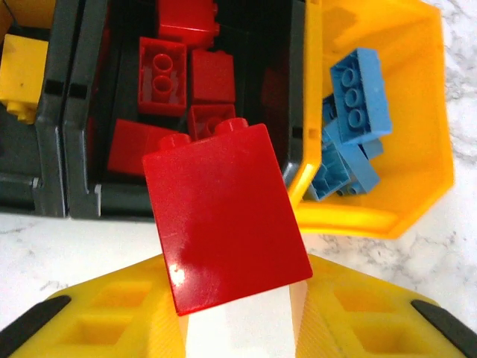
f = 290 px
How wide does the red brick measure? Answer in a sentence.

The width across the red brick works out to 1.3 inches.

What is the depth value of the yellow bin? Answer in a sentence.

The estimated depth of the yellow bin from the camera is 8.3 inches.

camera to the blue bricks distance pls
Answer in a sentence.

The blue bricks has a depth from the camera of 8.3 inches.

